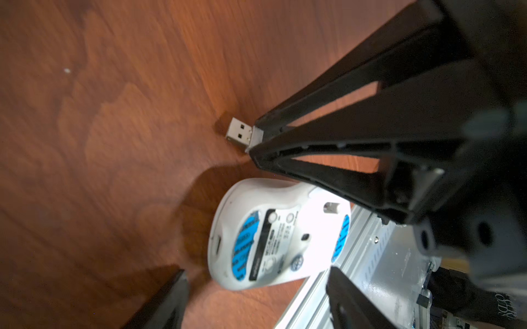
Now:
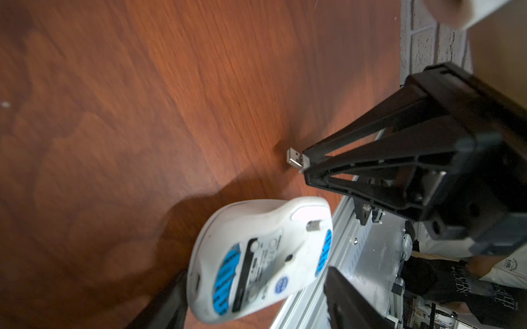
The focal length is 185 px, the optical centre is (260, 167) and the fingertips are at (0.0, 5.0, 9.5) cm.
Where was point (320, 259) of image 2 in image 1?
[337, 244]
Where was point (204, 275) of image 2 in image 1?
[224, 237]
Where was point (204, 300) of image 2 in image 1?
[224, 262]
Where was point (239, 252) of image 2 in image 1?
[258, 220]
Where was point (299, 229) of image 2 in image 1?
[317, 209]
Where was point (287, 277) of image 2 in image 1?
[303, 257]
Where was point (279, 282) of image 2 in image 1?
[295, 259]
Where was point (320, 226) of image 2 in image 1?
[338, 209]
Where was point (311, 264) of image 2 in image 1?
[327, 248]
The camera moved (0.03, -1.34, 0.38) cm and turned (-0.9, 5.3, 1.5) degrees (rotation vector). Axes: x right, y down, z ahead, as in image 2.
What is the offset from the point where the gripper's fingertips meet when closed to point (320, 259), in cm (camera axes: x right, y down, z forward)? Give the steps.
In image 1: (337, 244)
Lens distortion: small
Corrected for the turn = (337, 244) rotated by (0.9, -5.3, -1.5) degrees = (319, 236)
Disparity in y = 236 - 259 = -23 px
Pixels from centre = 236 - 167 = 69 px
Depth = (focal length * move down - pixels from centre * move ahead) / disparity = (185 * (-1.34) - 69 * 0.38) / (-23) = (-247.9 - 26.22) / (-23) = -274.12 / (-23) = 11.9 cm
Right of the camera ≈ 3.9 cm
Down from the camera ≈ 5.5 cm
Offset = (right, down, depth) - fingertips = (3.9, 5.5, 11.9) - (0.0, 5.0, 9.5) = (3.9, 0.5, 2.4) cm
If I closed now, would that point be between the fingertips? no
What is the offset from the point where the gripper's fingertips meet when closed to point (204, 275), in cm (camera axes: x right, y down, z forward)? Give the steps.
In image 1: (224, 237)
Lens distortion: small
Corrected for the turn = (224, 237) rotated by (0.9, -5.3, -1.5) degrees = (208, 236)
Disparity in y = 236 - 275 = -39 px
Pixels from centre = 236 - 167 = 69 px
Depth = (focal length * move down - pixels from centre * move ahead) / disparity = (185 * (-1.34) - 69 * 0.38) / (-39) = (-247.9 - 26.22) / (-39) = -274.12 / (-39) = 7.0 cm
Right of the camera ≈ -2.1 cm
Down from the camera ≈ 3.8 cm
Offset = (right, down, depth) - fingertips = (-2.1, 3.8, 7.0) - (0.0, 5.0, 9.5) = (-2.1, -1.2, -2.5) cm
If I closed now, would that point be between the fingertips? no
